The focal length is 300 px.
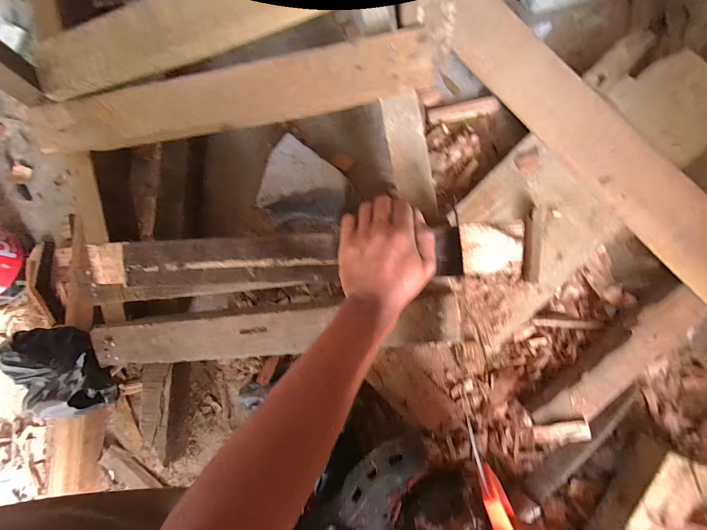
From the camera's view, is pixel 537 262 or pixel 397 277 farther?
pixel 537 262

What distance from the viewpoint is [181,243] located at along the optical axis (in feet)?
1.229

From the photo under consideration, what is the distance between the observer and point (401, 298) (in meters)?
0.312

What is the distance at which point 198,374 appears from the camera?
543 millimetres

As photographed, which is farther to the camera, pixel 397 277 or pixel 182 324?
pixel 182 324

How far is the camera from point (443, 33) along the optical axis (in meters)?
0.345

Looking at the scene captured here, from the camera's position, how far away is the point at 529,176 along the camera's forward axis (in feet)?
1.465

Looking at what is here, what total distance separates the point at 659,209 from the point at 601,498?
414 millimetres

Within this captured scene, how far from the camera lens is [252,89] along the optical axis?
1.189ft

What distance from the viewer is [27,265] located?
0.565 metres

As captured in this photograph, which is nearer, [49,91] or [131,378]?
[49,91]

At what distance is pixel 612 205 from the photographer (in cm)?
42.5

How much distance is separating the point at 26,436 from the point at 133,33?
0.737 m

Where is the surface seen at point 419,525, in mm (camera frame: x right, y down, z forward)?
(101, 396, 457)

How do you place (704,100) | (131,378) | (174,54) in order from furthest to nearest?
(131,378) → (704,100) → (174,54)

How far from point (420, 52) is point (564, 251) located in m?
0.335

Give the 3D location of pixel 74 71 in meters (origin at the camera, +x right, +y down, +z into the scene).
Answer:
(-0.347, -0.241, 0.374)

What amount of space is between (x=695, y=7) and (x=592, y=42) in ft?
0.521

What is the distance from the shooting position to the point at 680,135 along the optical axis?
1.377 ft

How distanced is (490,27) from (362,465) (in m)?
0.667

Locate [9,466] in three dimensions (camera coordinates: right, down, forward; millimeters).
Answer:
(-638, 375, 557)

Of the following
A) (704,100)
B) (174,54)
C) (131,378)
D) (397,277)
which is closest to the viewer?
(397,277)

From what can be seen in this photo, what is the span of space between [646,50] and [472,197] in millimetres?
324
